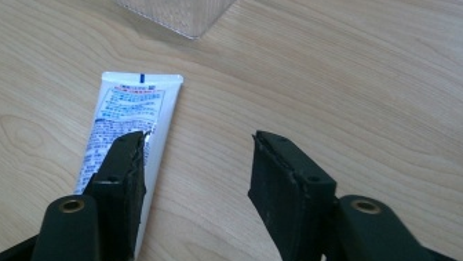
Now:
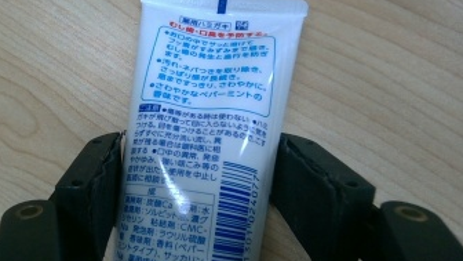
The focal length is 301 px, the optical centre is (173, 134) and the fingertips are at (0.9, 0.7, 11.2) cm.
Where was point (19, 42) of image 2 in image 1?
[37, 102]
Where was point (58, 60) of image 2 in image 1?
[57, 109]
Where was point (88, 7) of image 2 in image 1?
[75, 84]
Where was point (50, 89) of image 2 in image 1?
[51, 123]
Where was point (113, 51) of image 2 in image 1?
[86, 104]
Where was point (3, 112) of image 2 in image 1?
[24, 136]
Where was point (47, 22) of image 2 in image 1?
[53, 92]
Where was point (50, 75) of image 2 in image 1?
[52, 117]
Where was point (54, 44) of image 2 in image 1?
[55, 102]
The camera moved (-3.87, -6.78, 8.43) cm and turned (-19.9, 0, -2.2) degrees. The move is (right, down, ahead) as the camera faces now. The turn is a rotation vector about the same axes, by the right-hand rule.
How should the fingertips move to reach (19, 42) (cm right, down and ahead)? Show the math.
In image 1: (37, 102)
Lens distortion: small
Corrected for the turn = (37, 102) rotated by (19.9, 0, 2.2) degrees = (26, -19)
Disparity in y = -19 - 42 = -61 px
Pixels from centre = -19 - 134 = -153 px
Depth = (focal length * move down - pixels from centre * move ahead) / disparity = (301 * (-6.78) - (-153) * 8.43) / (-61) = (-2040.78 - (-1289.79)) / (-61) = -750.99 / (-61) = 12.3 cm
Right of the camera = (x - centre x) * depth / focal length = (19 - 173) * 12.3 / 301 = -6.3 cm
Down from the camera = (y - centre y) * depth / focal length = (42 - 134) * 12.3 / 301 = -3.8 cm
Offset = (right, down, depth) - fingertips = (-6.3, -3.8, 12.3) - (0.9, 0.7, 11.2) = (-7.2, -4.5, 1.1) cm
Would the fingertips close on that exact spot? no
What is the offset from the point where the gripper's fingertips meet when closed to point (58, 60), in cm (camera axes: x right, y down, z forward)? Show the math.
In image 1: (57, 109)
Lens distortion: small
Corrected for the turn = (57, 109) rotated by (19.9, 0, 2.2) degrees = (49, -9)
Disparity in y = -9 - 60 = -69 px
Pixels from centre = -9 - 134 = -143 px
Depth = (focal length * move down - pixels from centre * move ahead) / disparity = (301 * (-6.78) - (-143) * 8.43) / (-69) = (-2040.78 - (-1205.49)) / (-69) = -835.29 / (-69) = 12.1 cm
Right of the camera = (x - centre x) * depth / focal length = (58 - 173) * 12.1 / 301 = -4.6 cm
Down from the camera = (y - centre y) * depth / focal length = (60 - 134) * 12.1 / 301 = -3.0 cm
Offset = (right, down, depth) - fingertips = (-4.6, -3.0, 12.1) - (0.9, 0.7, 11.2) = (-5.5, -3.7, 0.9) cm
Would the fingertips close on that exact spot? no
